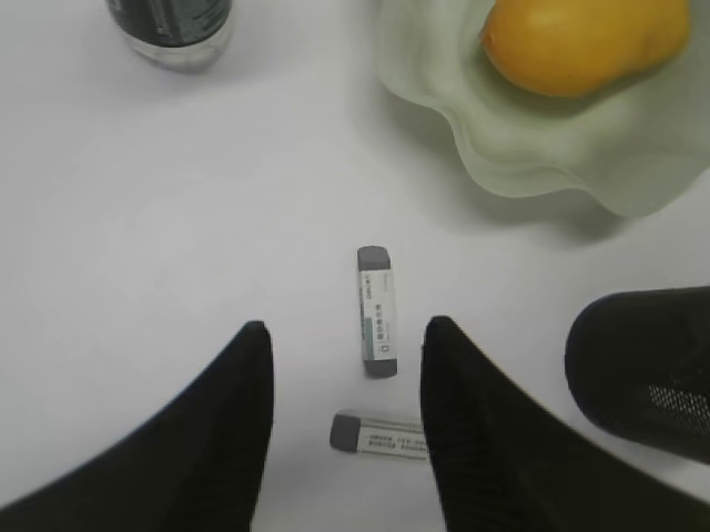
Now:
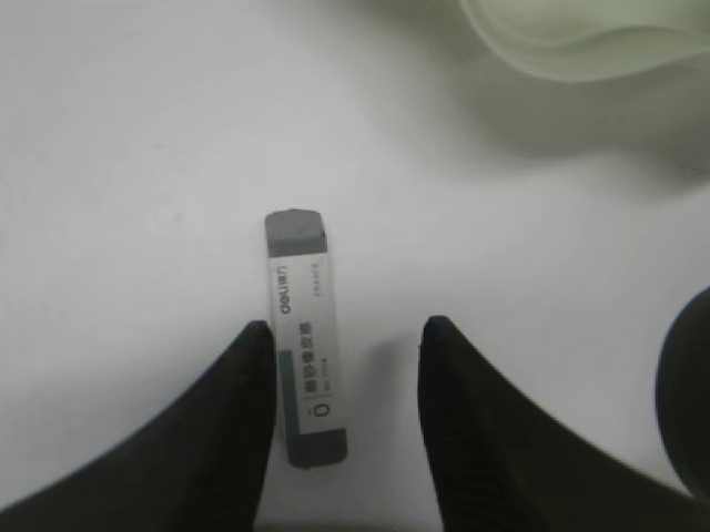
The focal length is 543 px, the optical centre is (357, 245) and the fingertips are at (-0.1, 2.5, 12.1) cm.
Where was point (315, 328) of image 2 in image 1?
[383, 307]
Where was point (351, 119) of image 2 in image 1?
[404, 200]
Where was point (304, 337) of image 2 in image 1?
[378, 311]
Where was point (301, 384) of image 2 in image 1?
[375, 334]
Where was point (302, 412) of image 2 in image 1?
[375, 349]
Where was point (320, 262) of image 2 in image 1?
[387, 274]
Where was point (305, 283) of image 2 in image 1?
[380, 284]
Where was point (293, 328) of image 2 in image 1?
[372, 307]
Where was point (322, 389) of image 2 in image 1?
[385, 338]
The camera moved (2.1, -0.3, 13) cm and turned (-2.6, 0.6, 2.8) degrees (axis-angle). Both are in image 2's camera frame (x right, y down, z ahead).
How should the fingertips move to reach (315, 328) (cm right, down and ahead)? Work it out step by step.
In image 1: (383, 307)
Lens distortion: small
With the camera's turn undone = (383, 307) rotated by (2.6, -0.6, -2.8) degrees = (380, 281)
Shift in x = 380 - 315 = 65 px
Pixels from centre = 380 - 357 = 23 px
Depth = (focal length × move right - pixels from centre × move ahead) / shift = (543 × 2.1 - 23 × 13) / 65 = (1140.3 - 299) / 65 = 841.3 / 65 = 12.9 cm
Right of the camera = (x - centre x) × depth / focal length = (315 - 357) × 12.9 / 543 = -1.0 cm
Down from the camera = (y - centre y) × depth / focal length = (328 - 245) × 12.9 / 543 = 2.0 cm
Offset = (right, down, depth) - fingertips = (-1.0, 2.0, 12.9) - (-0.1, 2.5, 12.1) = (-0.9, -0.5, 0.8) cm
Would closing now pinch that exact spot? maybe
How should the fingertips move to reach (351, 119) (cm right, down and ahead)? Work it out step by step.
In image 1: (404, 200)
Lens distortion: small
With the camera's turn undone = (404, 200) rotated by (2.6, -0.6, -2.8) degrees = (396, 173)
Shift in y = 173 - 119 = 54 px
Pixels from centre = 173 - 245 = -72 px
Depth = (focal length × move down - pixels from centre × move ahead) / shift = (543 × (-0.3) - (-72) × 13) / 54 = (-162.9 - (-936)) / 54 = 773.1 / 54 = 14.3 cm
Right of the camera = (x - centre x) × depth / focal length = (351 - 357) × 14.3 / 543 = -0.2 cm
Down from the camera = (y - centre y) × depth / focal length = (119 - 245) × 14.3 / 543 = -3.3 cm
Offset = (right, down, depth) - fingertips = (-0.2, -3.3, 14.3) - (-0.1, 2.5, 12.1) = (-0.1, -5.8, 2.2) cm
Would closing now pinch that exact spot? no
